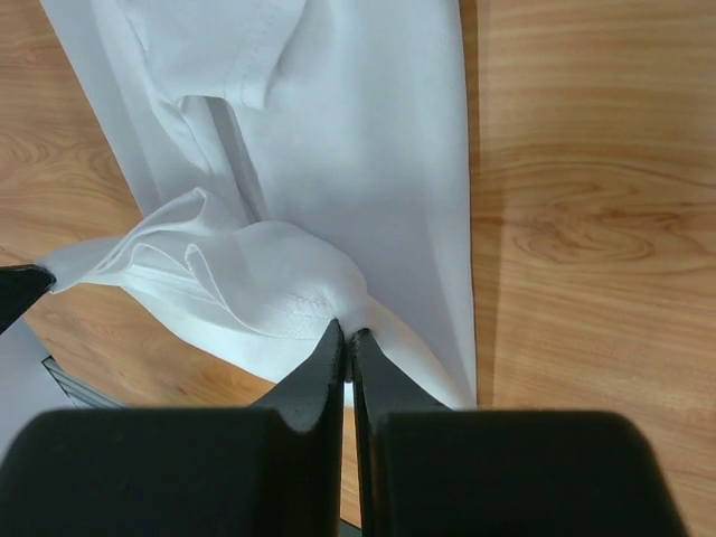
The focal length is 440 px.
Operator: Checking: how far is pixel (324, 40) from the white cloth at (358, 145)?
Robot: 4.0 cm
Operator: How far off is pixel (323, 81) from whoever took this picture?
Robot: 16.6 cm
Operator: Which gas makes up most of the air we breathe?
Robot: Nitrogen
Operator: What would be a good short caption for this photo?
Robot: Robot gripper pinching white fabric
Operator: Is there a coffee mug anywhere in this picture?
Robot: No, there isn't one
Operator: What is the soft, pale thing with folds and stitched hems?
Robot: A white garment
